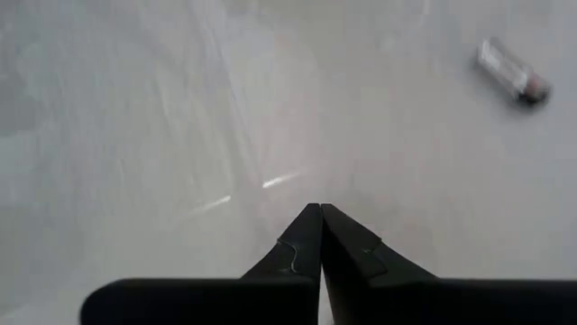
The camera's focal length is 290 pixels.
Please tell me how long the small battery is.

5.2 centimeters

